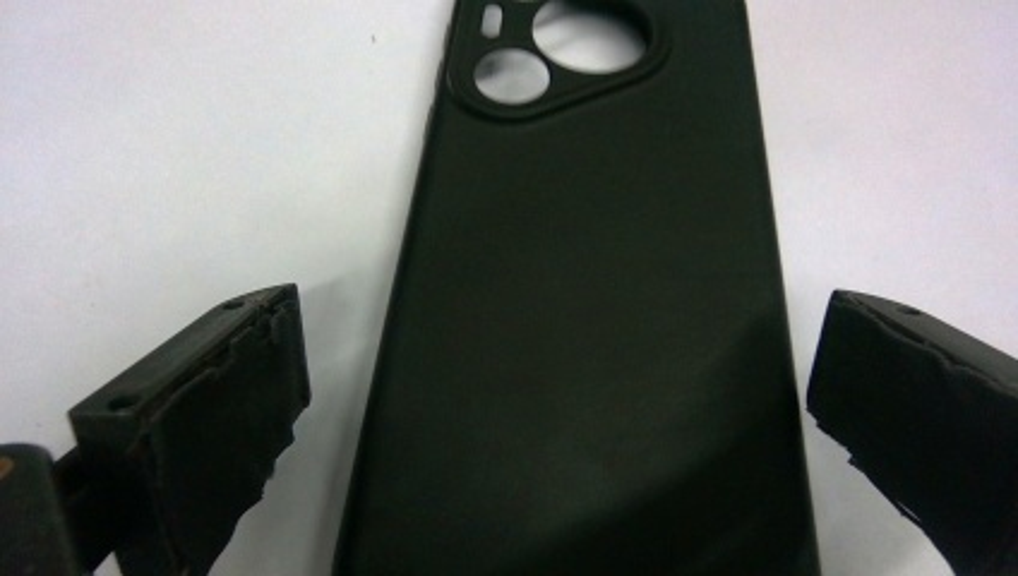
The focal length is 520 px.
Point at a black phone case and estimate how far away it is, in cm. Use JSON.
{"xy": [582, 450], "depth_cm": 8.0}
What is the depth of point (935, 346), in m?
0.066
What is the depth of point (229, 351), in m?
0.066
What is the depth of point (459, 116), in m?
0.116
